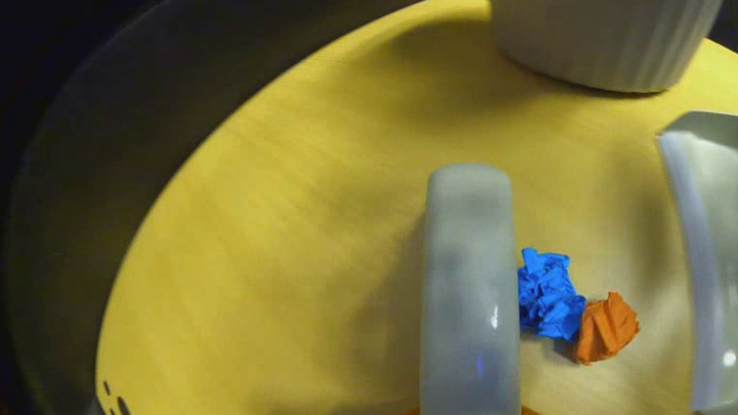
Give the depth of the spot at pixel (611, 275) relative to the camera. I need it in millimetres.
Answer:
Measured from the camera, the spot at pixel (611, 275) is 119 mm away.
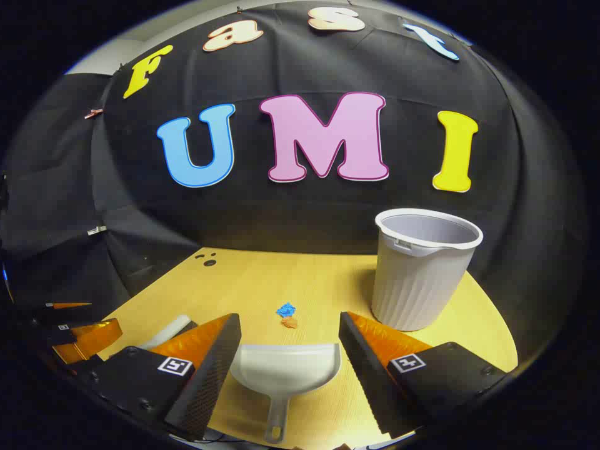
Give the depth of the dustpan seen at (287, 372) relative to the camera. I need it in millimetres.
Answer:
Measured from the camera, the dustpan seen at (287, 372) is 287 mm away.
